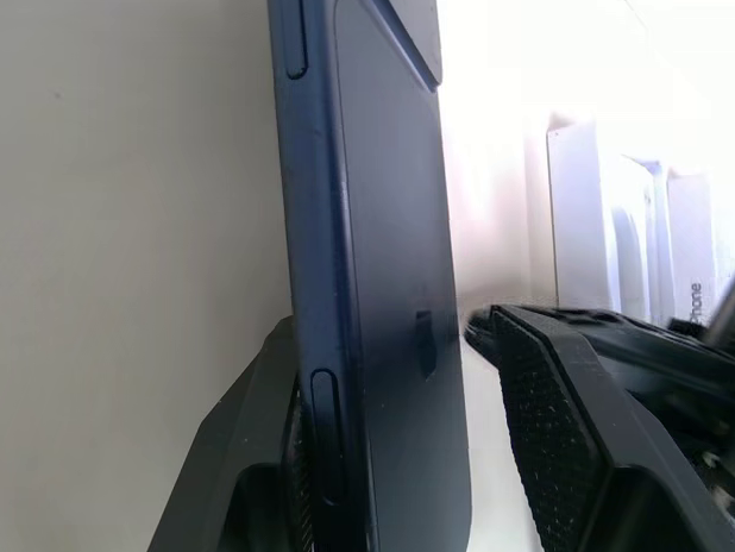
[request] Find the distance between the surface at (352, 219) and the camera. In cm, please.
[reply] 6.8 cm
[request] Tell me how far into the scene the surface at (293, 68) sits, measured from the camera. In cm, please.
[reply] 6.4 cm
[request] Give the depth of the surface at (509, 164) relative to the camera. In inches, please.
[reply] 7.6 in
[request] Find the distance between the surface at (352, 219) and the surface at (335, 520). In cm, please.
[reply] 4.3 cm
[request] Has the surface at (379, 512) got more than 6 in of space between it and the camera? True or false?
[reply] False
